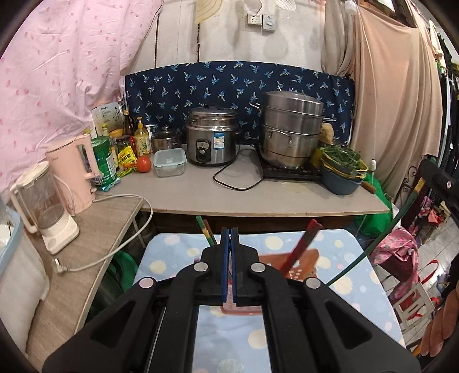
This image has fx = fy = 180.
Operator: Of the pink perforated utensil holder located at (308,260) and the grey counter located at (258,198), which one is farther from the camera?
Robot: the grey counter
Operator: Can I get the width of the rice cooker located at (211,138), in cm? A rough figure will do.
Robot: 23 centimetres
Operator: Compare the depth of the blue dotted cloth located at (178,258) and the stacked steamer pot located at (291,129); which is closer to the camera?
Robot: the blue dotted cloth
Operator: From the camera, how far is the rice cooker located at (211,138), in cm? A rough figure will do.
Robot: 74 centimetres
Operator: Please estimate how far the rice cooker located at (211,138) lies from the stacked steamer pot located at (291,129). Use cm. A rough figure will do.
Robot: 34 centimetres
